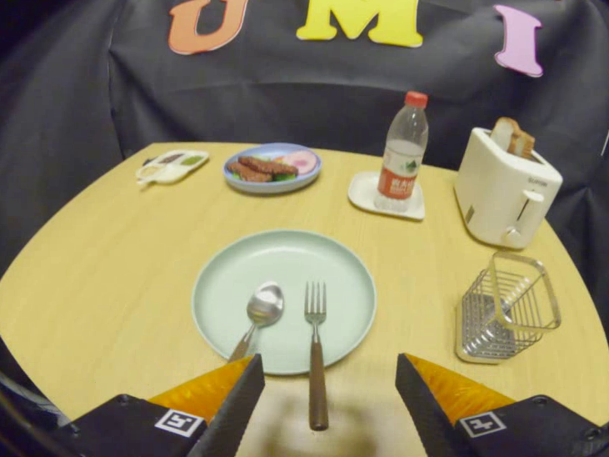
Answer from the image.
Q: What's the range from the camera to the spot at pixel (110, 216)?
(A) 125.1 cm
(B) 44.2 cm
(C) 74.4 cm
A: (B)
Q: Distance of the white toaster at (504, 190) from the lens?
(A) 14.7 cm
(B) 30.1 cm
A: (B)
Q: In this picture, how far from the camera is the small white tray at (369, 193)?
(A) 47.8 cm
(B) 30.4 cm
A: (A)
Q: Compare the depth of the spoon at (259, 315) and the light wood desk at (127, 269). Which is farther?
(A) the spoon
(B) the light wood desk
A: (B)
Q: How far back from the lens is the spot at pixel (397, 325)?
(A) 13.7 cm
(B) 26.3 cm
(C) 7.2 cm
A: (B)
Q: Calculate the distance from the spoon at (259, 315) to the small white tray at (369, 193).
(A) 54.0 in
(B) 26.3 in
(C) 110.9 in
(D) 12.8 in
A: (D)
